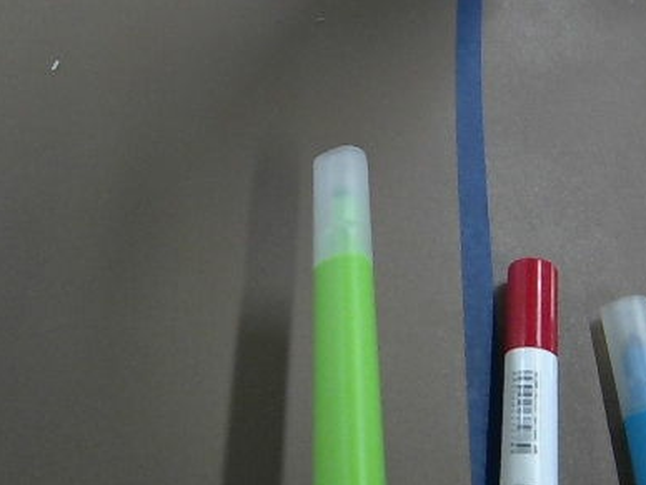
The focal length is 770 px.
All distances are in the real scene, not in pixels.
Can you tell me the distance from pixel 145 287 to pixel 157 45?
108 millimetres

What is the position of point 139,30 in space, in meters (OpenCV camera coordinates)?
(-0.074, -0.085, 0.305)

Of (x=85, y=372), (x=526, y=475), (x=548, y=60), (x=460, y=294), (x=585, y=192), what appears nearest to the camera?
(x=526, y=475)

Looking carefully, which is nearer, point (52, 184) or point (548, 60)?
point (52, 184)

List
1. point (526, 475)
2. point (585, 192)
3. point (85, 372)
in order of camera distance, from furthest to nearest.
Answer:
point (585, 192) → point (85, 372) → point (526, 475)

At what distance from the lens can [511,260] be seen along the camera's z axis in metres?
0.258

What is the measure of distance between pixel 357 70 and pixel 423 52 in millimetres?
28

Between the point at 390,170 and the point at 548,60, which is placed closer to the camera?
the point at 390,170

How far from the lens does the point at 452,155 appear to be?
279mm

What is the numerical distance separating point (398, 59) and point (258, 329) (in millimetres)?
127

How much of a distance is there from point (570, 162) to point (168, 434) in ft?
0.551

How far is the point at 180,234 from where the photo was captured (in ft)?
0.840

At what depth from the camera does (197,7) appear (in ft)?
1.026

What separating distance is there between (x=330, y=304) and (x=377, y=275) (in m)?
0.062

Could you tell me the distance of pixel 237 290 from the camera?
24.7cm

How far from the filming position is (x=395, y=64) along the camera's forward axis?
30.1cm

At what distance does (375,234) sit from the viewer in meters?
0.260

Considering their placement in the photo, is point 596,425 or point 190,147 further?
point 190,147

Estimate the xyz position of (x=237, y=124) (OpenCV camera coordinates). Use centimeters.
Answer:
(-3.2, -4.4, 28.2)

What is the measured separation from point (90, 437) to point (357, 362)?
0.088 m

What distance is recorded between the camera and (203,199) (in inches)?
10.40

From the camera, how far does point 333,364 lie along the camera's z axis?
182mm

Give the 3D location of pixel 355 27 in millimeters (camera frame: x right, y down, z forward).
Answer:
(13, -87, 311)
